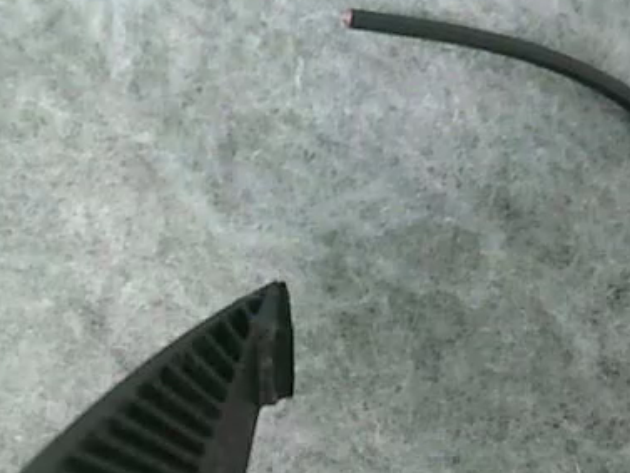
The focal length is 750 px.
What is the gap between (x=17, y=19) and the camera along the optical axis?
0.443ft

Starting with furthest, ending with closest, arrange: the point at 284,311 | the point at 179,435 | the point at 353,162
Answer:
the point at 353,162
the point at 284,311
the point at 179,435

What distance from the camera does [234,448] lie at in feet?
0.345

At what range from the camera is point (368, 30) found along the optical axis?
141 millimetres

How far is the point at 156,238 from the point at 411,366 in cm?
5.5

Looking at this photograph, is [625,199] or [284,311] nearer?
[284,311]

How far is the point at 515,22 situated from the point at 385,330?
65mm

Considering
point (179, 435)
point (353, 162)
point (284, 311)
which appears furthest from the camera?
point (353, 162)

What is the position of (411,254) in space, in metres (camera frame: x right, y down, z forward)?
(0.019, 0.004, 0.146)

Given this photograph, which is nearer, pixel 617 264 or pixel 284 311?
pixel 284 311

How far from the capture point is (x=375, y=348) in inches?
5.80

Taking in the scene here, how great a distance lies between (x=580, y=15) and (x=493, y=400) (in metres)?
0.078

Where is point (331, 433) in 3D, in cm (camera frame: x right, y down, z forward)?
(0.3, 3.8, 14.8)

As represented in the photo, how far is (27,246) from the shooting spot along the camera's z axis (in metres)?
0.140

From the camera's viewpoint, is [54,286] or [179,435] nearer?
[179,435]

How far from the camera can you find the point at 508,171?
5.75 inches

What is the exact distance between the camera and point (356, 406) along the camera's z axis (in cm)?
14.8

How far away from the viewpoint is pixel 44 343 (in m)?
0.142

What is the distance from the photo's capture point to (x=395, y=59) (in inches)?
5.58

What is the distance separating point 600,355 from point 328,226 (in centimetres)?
6.1

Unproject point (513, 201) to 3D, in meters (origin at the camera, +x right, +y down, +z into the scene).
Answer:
(0.039, -0.007, 0.147)

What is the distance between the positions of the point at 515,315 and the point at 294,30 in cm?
7.0

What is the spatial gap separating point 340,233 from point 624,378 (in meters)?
0.066
